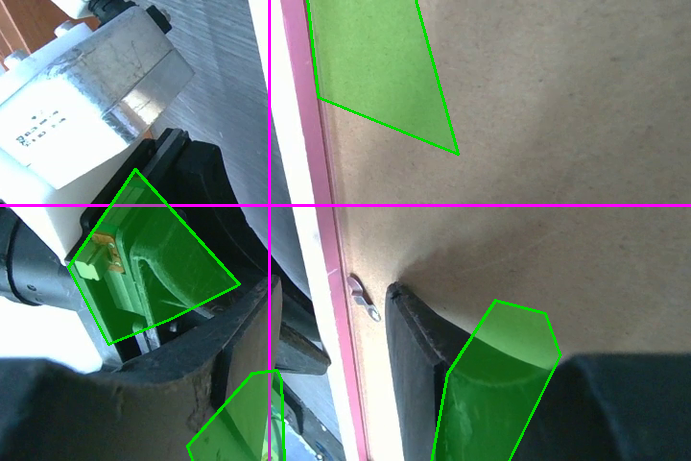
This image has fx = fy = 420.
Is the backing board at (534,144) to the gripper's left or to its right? right
